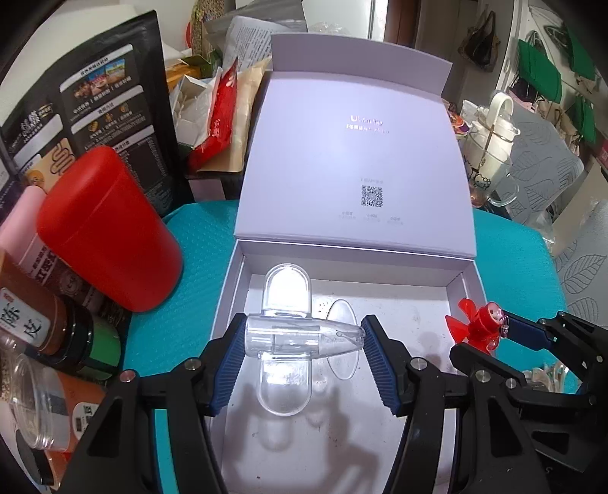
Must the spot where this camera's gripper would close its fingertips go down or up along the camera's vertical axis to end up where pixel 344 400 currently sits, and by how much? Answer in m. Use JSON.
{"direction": "down", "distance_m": 0.085}

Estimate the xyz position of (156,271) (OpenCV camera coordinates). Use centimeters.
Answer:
(-14.0, 1.3, 19.2)

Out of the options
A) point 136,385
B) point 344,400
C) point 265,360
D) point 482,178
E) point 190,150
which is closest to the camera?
point 136,385

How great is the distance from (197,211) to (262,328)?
0.716 feet

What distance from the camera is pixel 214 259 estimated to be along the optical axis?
23.8 centimetres

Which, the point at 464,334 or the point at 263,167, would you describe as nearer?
the point at 464,334

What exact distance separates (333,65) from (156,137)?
221 mm

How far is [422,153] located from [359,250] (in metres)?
0.13

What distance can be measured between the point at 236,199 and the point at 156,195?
10.2 centimetres

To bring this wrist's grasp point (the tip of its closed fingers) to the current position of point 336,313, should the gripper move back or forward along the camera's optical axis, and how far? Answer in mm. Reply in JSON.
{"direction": "forward", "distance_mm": 78}

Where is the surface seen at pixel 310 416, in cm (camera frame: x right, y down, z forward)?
(0.6, 13.0, 15.8)

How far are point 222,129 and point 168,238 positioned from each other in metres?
0.13

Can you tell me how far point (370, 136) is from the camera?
0.20 metres

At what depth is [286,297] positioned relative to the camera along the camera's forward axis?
0.12m

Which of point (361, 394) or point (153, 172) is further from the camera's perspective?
point (153, 172)

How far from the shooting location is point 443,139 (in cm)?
20.4

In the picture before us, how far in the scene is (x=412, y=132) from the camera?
20.5cm

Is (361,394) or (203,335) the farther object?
(203,335)

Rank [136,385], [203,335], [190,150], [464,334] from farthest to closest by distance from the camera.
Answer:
[190,150], [203,335], [464,334], [136,385]

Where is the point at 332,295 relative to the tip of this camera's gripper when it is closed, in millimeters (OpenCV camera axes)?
(29, 2, 88)

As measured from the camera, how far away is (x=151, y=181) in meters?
0.21

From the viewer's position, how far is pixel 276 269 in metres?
0.12

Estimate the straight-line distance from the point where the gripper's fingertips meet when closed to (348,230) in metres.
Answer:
0.09

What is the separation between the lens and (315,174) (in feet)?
0.64

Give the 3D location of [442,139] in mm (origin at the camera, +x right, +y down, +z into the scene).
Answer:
(158, -133, 204)

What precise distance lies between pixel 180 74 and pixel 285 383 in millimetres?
479

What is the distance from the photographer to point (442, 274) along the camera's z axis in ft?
0.67
